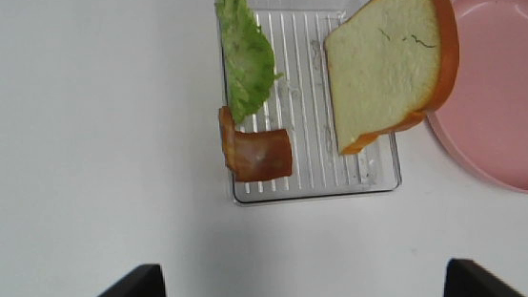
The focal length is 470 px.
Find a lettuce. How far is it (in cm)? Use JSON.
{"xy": [249, 53], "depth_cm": 40.0}
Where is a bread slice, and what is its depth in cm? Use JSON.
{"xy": [393, 55], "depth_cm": 33.8}
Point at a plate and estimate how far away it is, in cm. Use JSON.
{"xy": [524, 119], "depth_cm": 45.8}
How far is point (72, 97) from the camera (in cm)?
36.9
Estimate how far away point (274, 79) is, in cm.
40.9
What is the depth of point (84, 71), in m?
0.375
